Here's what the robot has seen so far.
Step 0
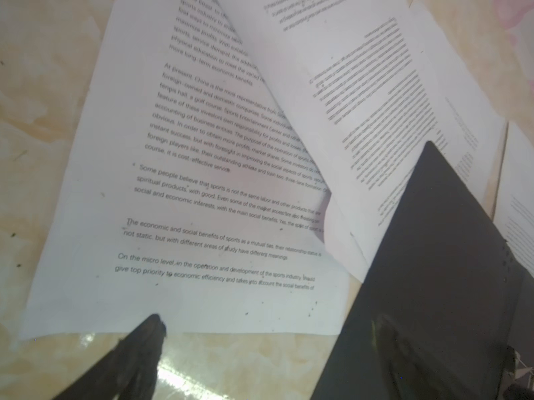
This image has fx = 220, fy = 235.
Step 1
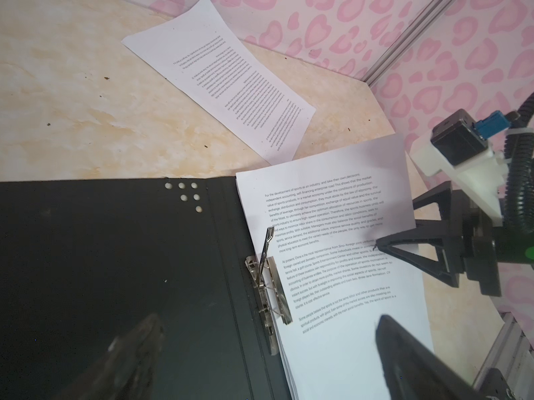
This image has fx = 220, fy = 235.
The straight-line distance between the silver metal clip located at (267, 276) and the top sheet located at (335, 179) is 0.143 m.
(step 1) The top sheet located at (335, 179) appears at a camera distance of 0.291 m.
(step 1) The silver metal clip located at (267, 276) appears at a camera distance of 0.255 m.
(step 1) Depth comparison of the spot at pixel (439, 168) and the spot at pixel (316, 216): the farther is the spot at pixel (316, 216).
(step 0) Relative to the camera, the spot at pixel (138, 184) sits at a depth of 0.135 m.
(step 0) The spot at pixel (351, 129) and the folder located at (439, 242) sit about 0.160 m from each other.
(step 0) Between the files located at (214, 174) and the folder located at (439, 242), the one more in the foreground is the files.
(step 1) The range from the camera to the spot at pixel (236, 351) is 0.223 m.
